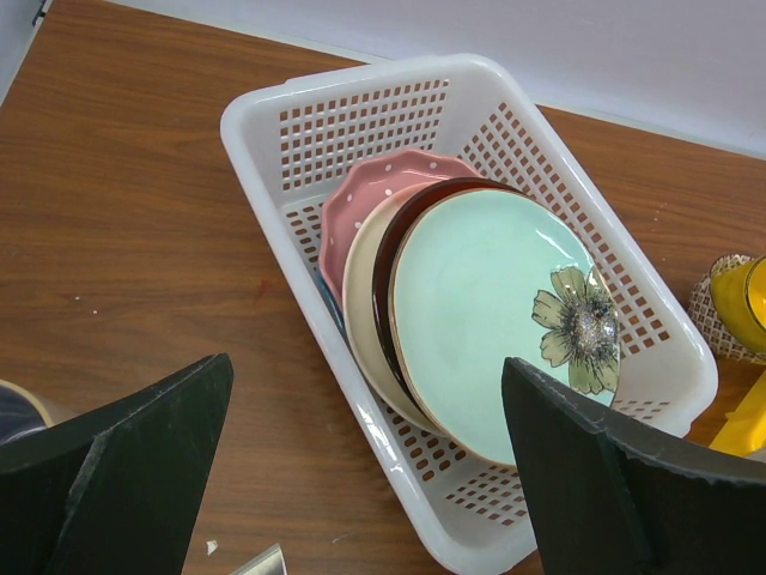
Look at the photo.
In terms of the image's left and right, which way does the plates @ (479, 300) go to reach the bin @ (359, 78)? left
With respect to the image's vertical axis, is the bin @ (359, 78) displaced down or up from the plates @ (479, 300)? up
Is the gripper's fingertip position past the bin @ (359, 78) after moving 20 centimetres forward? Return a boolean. false
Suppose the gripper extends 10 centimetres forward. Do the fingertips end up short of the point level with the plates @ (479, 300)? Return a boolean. true
